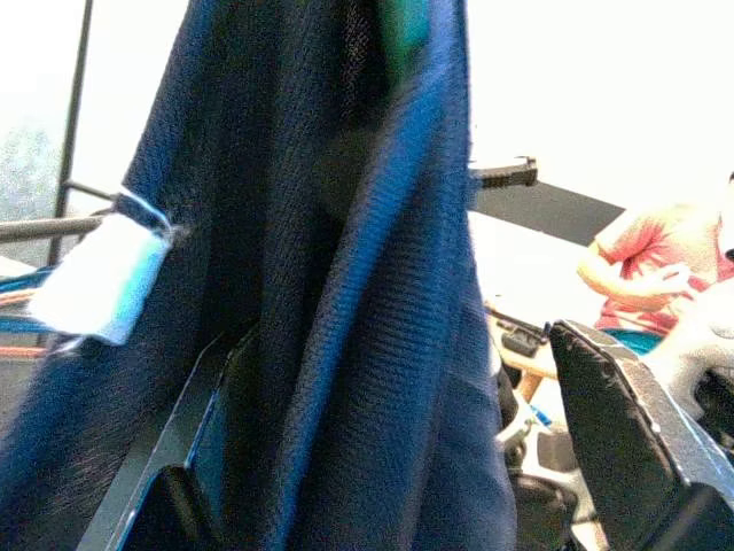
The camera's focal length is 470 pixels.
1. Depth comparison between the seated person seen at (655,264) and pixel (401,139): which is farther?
The seated person seen at (655,264) sits farther back.
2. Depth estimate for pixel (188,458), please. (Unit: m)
About 0.06 m from the camera.
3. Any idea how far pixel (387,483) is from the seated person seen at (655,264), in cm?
Best guess: 109 cm.
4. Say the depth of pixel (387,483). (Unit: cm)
Maybe 8 cm.
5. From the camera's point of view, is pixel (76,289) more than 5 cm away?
Yes
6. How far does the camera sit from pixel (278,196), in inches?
The camera is 3 in from pixel (278,196).
